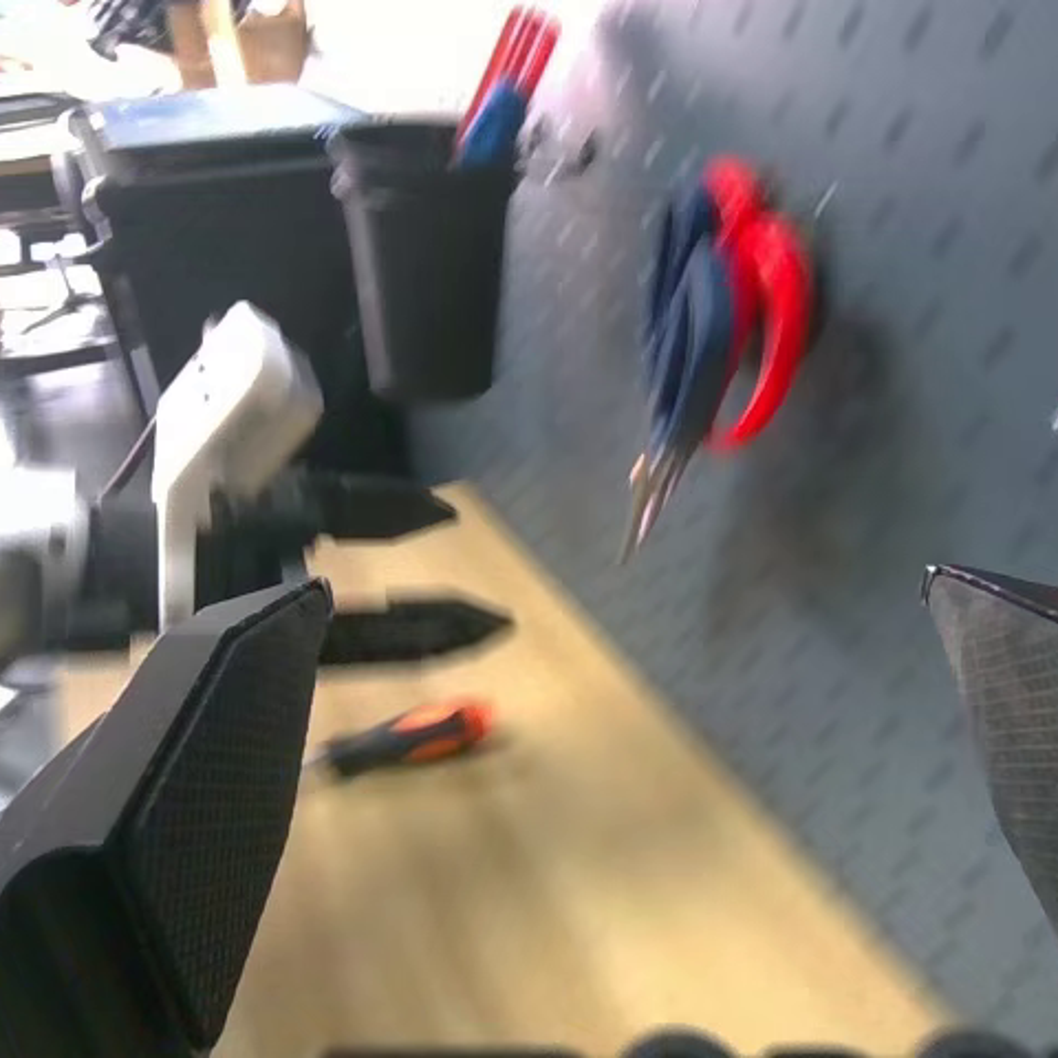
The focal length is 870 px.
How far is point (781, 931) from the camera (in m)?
0.356
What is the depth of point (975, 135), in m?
0.218
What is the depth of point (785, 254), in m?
0.269
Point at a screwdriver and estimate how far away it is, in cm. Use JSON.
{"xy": [441, 728], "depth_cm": 43.6}
